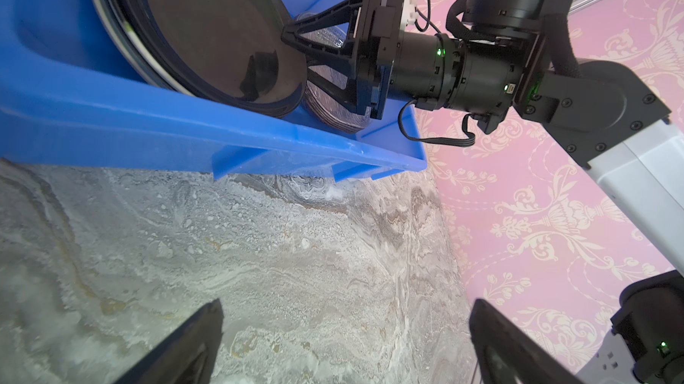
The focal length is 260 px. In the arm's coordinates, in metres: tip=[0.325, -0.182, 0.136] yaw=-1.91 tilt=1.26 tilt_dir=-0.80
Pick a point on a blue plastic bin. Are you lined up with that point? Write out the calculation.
Blue plastic bin: at (74, 111)
Going straight down, the gripper lands at: (183, 321)
Gap right in the image ≈ -0.089 m
Gap up in the image ≈ 0.043 m
Image right, in the arm's axes = (cos(yaw), sin(yaw)) = (cos(-1.91), sin(-1.91)) = (-0.333, -0.943)
Image up, in the arm's axes = (-sin(yaw), cos(yaw)) = (0.943, -0.333)
Move = gap right * image right + gap up * image up = -0.089 * (-0.333, -0.943) + 0.043 * (0.943, -0.333) = (0.070, 0.070) m
Goal = tip + move = (0.325, -0.182) + (0.070, 0.070) = (0.395, -0.112) m
Length of the move = sqrt(0.070^2 + 0.070^2) = 0.099 m
Lined up (within 0.02 m)? 0.099 >= 0.02, so no
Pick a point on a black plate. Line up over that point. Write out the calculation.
Black plate: at (203, 11)
Going straight down, the gripper lands at: (183, 321)
Gap right in the image ≈ -0.065 m, ignoring height (the point only appears right of the landing spot because of the viewpoint)
Gap up in the image ≈ 0.179 m
Image right, in the arm's axes = (cos(yaw), sin(yaw)) = (cos(-1.91), sin(-1.91)) = (-0.333, -0.943)
Image up, in the arm's axes = (-sin(yaw), cos(yaw)) = (0.943, -0.333)
Move = gap right * image right + gap up * image up = -0.065 * (-0.333, -0.943) + 0.179 * (0.943, -0.333) = (0.190, 0.002) m
Goal = tip + move = (0.325, -0.182) + (0.190, 0.002) = (0.515, -0.180) m
Length of the move = sqrt(0.190^2 + 0.002^2) = 0.190 m
Lined up before the move (within 0.02 m)? 0.190 >= 0.02, so no
